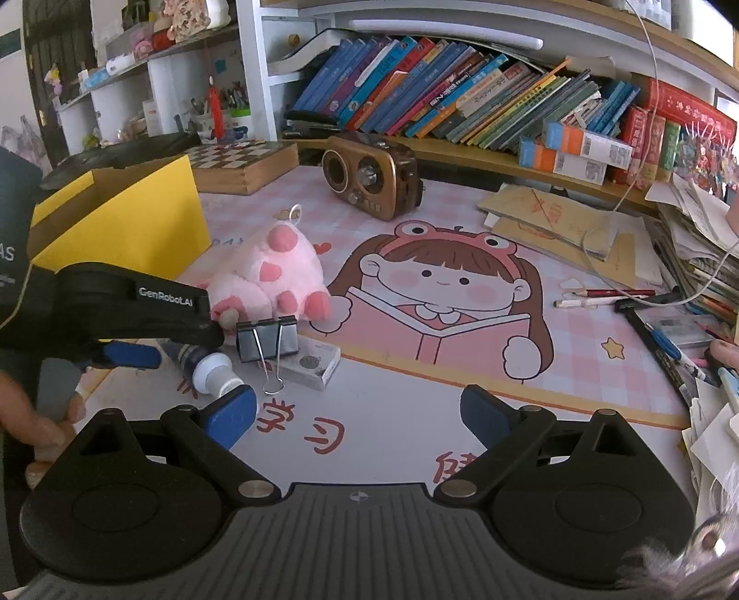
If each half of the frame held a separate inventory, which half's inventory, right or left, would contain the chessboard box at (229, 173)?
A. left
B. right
A
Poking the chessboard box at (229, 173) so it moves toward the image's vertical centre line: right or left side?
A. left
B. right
A
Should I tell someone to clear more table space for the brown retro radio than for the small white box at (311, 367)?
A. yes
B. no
A
